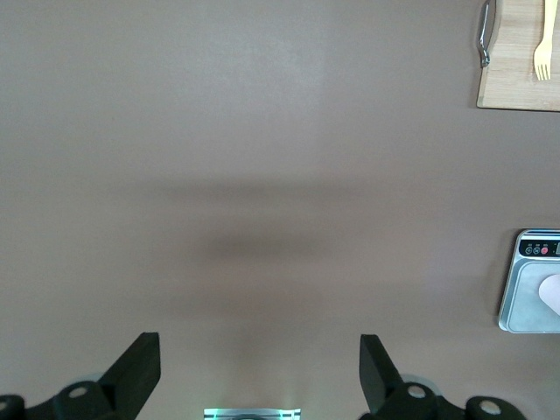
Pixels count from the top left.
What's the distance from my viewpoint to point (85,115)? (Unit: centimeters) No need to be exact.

The camera is 51 centimeters from point (85,115).

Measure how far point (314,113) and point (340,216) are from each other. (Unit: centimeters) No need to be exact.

I get 18 centimeters.

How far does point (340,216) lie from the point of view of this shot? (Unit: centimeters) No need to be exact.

Maybe 58 centimeters.

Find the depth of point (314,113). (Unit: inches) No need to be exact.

About 21 inches.

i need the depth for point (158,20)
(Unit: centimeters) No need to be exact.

I'd say 48 centimeters.

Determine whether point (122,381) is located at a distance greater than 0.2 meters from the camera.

Nope

